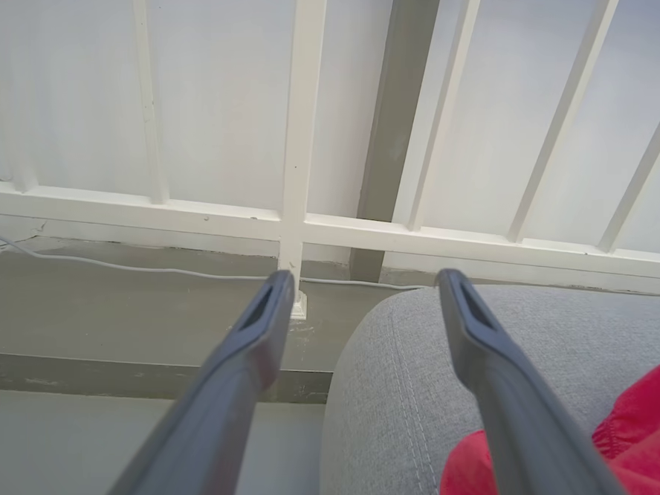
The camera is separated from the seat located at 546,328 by 26cm.
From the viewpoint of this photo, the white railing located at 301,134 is 51cm away.
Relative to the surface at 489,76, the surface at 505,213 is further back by 14cm.
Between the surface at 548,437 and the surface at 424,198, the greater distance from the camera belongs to the surface at 424,198.
